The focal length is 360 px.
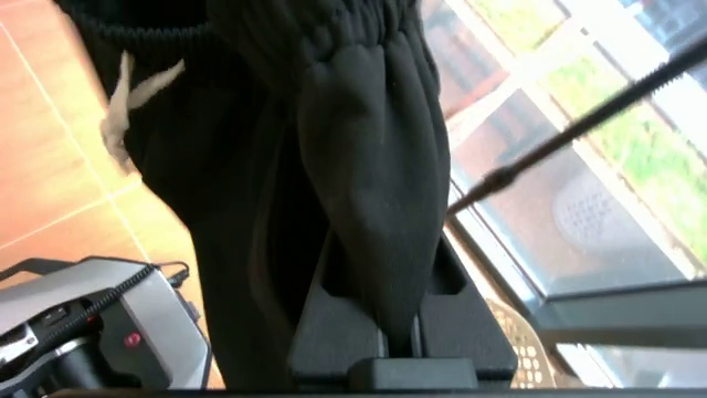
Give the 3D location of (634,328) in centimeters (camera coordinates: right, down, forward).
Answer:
(68.9, 31.4, 85.5)

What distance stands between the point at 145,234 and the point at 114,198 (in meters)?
0.15

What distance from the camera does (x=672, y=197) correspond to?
31.07 inches

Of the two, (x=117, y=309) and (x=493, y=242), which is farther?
(x=493, y=242)

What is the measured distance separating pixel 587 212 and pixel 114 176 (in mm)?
1420

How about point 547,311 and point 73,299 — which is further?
point 547,311

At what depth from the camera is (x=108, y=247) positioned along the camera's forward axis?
3.435 feet

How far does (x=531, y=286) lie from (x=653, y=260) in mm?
463

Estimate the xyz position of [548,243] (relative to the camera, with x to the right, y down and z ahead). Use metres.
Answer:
(0.650, 0.145, 1.168)

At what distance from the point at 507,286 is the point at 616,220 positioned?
0.50 meters

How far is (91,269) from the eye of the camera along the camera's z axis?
2.639 feet

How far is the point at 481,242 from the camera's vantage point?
52.29 inches

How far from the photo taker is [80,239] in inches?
40.62

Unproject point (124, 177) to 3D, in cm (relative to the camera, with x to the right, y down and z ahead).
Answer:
(-72.2, -7.1, 112.1)

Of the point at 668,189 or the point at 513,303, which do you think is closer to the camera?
the point at 668,189

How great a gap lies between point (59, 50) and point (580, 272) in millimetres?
1896

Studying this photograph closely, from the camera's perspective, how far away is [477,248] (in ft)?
4.40

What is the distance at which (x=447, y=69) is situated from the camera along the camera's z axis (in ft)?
3.65

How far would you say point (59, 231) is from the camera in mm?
1022

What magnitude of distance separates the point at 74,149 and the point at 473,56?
125.7 cm

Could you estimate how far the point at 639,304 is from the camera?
2.947 ft
